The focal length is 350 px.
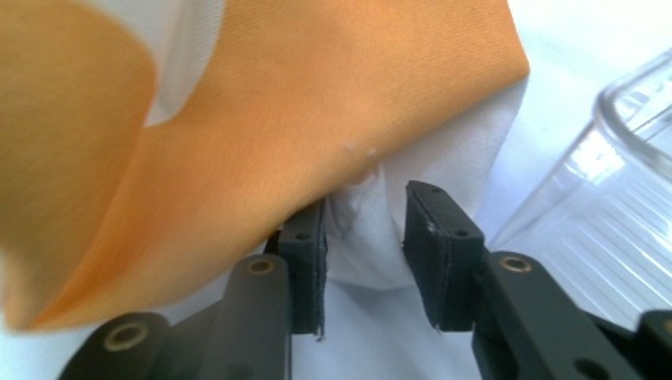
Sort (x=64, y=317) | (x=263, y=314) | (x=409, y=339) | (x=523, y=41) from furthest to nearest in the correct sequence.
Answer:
(x=523, y=41)
(x=409, y=339)
(x=64, y=317)
(x=263, y=314)

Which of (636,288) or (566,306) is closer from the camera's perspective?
(566,306)

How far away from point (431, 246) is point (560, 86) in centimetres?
15.7

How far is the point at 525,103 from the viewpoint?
174mm

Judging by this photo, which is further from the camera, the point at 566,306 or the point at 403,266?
the point at 403,266

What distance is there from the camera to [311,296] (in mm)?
76

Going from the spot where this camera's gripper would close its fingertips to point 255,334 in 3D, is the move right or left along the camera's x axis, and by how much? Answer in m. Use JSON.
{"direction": "left", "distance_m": 0.021}

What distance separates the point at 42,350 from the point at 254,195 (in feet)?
0.240

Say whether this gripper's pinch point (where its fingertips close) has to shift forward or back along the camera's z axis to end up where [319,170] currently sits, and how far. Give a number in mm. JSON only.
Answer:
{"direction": "back", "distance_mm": 22}

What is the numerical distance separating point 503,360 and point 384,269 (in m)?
0.039

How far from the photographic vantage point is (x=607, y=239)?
128 millimetres

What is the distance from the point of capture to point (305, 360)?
0.108 metres

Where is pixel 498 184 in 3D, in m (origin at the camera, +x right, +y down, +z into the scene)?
(0.068, -0.002, 0.144)

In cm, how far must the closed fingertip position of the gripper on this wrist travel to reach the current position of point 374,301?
3.2

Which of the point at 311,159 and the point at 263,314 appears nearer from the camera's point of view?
the point at 263,314

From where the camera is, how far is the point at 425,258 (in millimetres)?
84

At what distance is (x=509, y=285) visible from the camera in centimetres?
6.2

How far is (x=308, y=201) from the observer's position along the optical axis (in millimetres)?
90

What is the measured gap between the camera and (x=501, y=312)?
0.199 feet

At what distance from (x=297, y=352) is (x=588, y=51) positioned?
0.741 ft

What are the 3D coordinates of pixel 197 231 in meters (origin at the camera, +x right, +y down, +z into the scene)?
(-0.035, 0.011, 0.087)

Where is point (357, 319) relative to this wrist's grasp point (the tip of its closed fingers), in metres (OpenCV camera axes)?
(-0.002, 0.037, 0.003)

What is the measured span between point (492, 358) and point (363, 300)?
1.96 inches

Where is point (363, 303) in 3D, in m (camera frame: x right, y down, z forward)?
(0.010, 0.039, 0.117)

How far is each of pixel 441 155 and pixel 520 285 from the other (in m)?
0.077

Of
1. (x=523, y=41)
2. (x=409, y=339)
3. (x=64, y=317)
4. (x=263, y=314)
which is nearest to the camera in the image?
(x=263, y=314)

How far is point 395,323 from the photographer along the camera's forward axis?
114 millimetres
